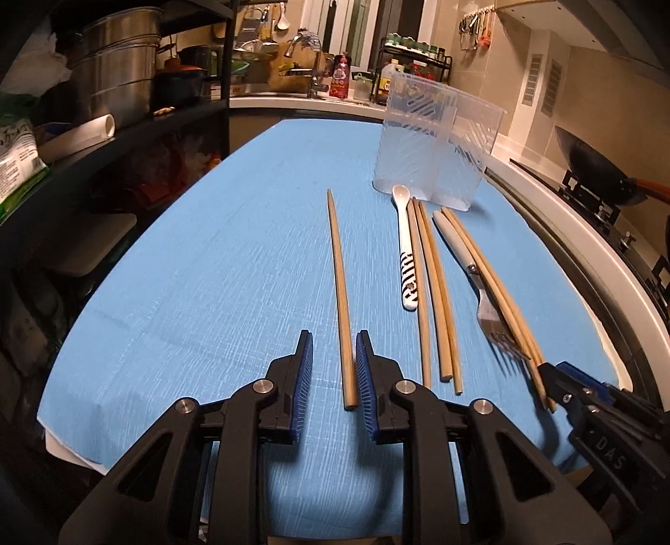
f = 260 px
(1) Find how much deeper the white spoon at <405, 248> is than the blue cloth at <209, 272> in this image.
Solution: 4.5 centimetres
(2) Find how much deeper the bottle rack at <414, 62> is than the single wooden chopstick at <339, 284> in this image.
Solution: 83.5 centimetres
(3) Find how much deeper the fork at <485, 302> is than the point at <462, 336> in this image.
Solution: 2.4 centimetres
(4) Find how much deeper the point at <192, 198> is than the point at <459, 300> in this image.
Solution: 6.6 centimetres
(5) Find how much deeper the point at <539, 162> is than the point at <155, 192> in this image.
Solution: 27.8 centimetres
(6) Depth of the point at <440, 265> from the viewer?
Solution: 19.9 centimetres
